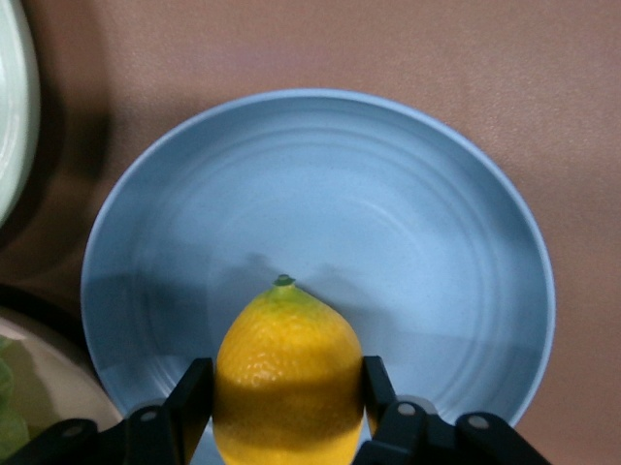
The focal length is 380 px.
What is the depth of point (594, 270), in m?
0.171
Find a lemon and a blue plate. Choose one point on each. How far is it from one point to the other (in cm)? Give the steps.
Lemon: pixel (287, 396), depth ≈ 12.8 cm
Blue plate: pixel (343, 191), depth ≈ 16.3 cm
Gap across the image ≈ 7.7 cm
Depth gap = 16.3 − 12.8 = 3.5 cm
Total distance = √(gap across the image² + depth gap²) = √(7.7² + 3.5²) = 8.5 cm
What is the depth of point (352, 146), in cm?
15.3
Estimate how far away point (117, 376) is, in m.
0.173
